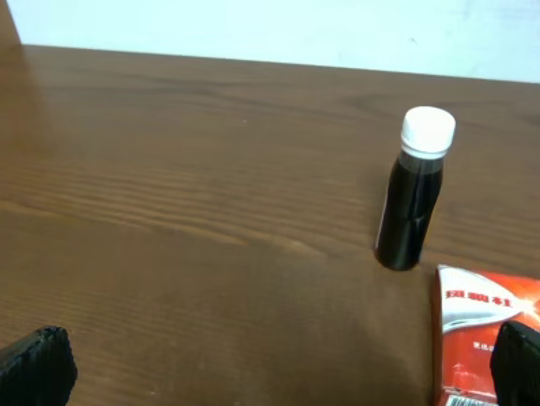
If someone crossed the bottle seen at (427,123) over to the gripper's opposite side, would it move left or right as seen by the camera?
Answer:
left
In a list sorted by increasing x-coordinate, would an object exactly at the image centre come after or before the bottle seen at (427,123)?
Answer:
before
When the red box seen at (479,297) is dragged toward the photo's centre, which side of it trails, right or left?
Answer:
right
Would taping a card over the left half of the image leave the red box seen at (479,297) mostly uncovered?
Answer:
yes
